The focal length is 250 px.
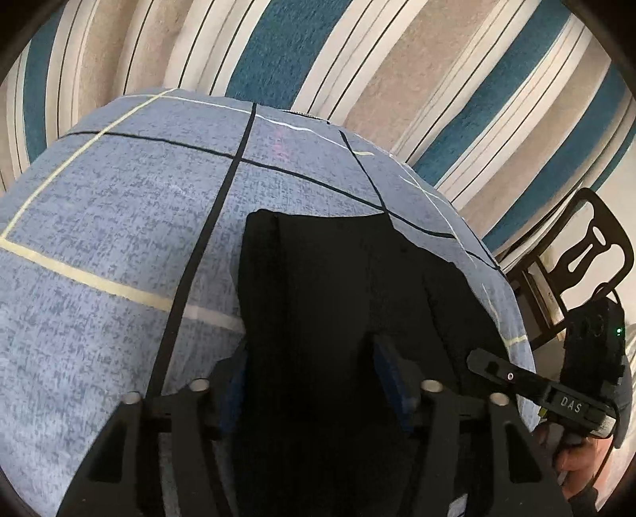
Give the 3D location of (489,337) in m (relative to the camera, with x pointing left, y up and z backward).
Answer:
(-0.156, -0.058, -0.173)

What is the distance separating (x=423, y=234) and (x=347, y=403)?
0.234 meters

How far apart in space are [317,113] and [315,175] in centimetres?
33.7

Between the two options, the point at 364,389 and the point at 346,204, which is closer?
the point at 364,389

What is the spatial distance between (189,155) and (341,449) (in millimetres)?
237

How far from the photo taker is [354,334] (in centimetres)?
12.3

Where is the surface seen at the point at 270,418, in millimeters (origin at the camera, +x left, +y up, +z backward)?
(19, -63, -92)

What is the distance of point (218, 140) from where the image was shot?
21.1cm

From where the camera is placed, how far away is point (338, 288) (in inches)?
5.33

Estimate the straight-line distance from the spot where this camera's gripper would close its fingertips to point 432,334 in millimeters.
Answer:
86

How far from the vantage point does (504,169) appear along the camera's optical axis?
524 mm

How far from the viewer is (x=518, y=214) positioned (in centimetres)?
65.0

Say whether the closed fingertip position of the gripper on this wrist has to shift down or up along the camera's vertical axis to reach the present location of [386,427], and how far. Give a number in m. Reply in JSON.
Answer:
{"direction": "down", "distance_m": 0.039}

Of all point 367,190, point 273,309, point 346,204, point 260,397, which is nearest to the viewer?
point 260,397

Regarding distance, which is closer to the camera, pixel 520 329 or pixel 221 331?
pixel 221 331

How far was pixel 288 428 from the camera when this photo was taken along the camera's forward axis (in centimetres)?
9.1

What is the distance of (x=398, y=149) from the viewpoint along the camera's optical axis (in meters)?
0.550

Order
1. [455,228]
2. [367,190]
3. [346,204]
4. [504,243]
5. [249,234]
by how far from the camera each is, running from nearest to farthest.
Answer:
[249,234]
[346,204]
[367,190]
[455,228]
[504,243]

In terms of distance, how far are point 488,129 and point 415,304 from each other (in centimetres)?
64.3

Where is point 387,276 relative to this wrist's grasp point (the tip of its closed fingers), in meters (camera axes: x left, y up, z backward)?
(-0.051, 0.032, -0.036)

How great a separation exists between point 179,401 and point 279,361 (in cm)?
5.2

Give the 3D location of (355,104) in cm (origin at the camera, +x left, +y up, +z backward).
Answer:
(-9.0, 37.1, -44.4)

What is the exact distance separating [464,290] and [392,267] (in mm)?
98

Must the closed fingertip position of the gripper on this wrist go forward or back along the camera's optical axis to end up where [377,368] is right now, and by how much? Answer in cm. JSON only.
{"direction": "back", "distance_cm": 2.7}

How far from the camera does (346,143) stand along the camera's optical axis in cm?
36.3

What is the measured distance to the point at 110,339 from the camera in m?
0.080

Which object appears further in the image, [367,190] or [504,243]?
[504,243]
